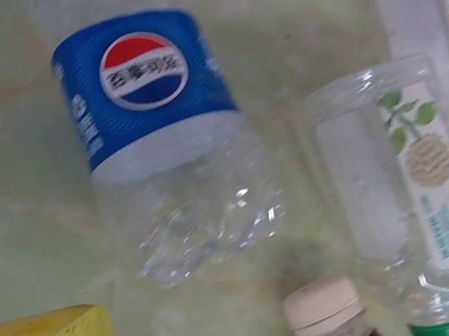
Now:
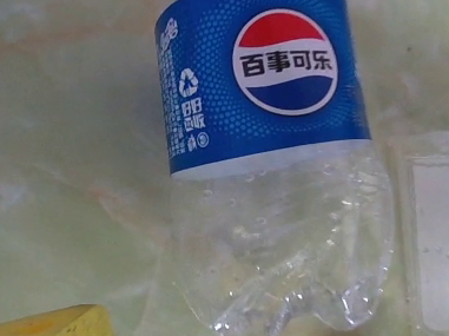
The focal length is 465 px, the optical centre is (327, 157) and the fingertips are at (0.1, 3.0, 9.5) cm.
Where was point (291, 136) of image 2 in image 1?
[159, 121]
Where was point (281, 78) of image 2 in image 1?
[141, 82]
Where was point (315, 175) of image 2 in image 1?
[186, 145]
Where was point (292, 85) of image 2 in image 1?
[152, 85]
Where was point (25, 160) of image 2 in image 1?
out of view
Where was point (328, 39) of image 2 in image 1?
[174, 45]
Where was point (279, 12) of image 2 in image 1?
[129, 36]
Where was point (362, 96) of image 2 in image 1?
[221, 80]
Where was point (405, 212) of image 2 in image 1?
[312, 166]
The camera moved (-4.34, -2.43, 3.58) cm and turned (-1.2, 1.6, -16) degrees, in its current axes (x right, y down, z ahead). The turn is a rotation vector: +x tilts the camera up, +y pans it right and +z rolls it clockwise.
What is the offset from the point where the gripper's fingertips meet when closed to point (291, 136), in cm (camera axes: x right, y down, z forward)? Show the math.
Match in image 1: (159, 121)
Lens distortion: small
With the camera's turn undone = (159, 121) rotated by (1.2, -1.6, 16) degrees = (162, 64)
Parallax in x = 162 - 291 = -129 px
Pixels from centre = 162 - 327 = -165 px
Depth = (focal length * move right - pixels from centre * move ahead) / parallax = (465 * (-4.34) - (-165) * 3.58) / (-129) = (-2018.1 - (-590.7)) / (-129) = -1427.4 / (-129) = 11.1 cm
Right of the camera = (x - centre x) * depth / focal length = (291 - 327) * 11.1 / 465 = -0.9 cm
Down from the camera = (y - centre y) * depth / focal length = (136 - 157) * 11.1 / 465 = -0.5 cm
Offset = (right, down, depth) - fingertips = (-0.9, -0.5, 11.1) - (0.1, 3.0, 9.5) = (-1.0, -3.5, 1.6) cm
Between the fingers? no
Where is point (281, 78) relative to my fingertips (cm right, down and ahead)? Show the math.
Match in image 1: (141, 82)
Lens distortion: small
With the camera's turn undone = (141, 82) rotated by (1.2, -1.6, 16) degrees = (155, 20)
Parallax in x = 155 - 281 = -126 px
Pixels from centre = 155 - 327 = -172 px
Depth = (focal length * move right - pixels from centre * move ahead) / parallax = (465 * (-4.34) - (-172) * 3.58) / (-126) = (-2018.1 - (-615.76)) / (-126) = -1402.34 / (-126) = 11.1 cm
Right of the camera = (x - centre x) * depth / focal length = (281 - 327) * 11.1 / 465 = -1.1 cm
Down from the camera = (y - centre y) * depth / focal length = (78 - 157) * 11.1 / 465 = -1.9 cm
Offset = (right, down, depth) - fingertips = (-1.1, -1.9, 11.1) - (0.1, 3.0, 9.5) = (-1.2, -4.9, 1.6) cm
Between the fingers? no
